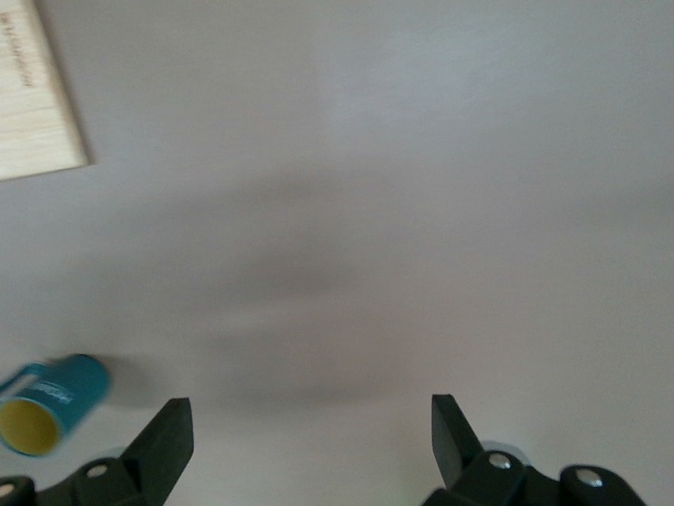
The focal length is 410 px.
**Determine the left-right offset of the teal cup @ [57, 392] from the fingertips.**
310 mm left

**Is the gripper going to be short of the teal cup @ [57, 392] even after moving 100 mm in the direction it points?**
yes

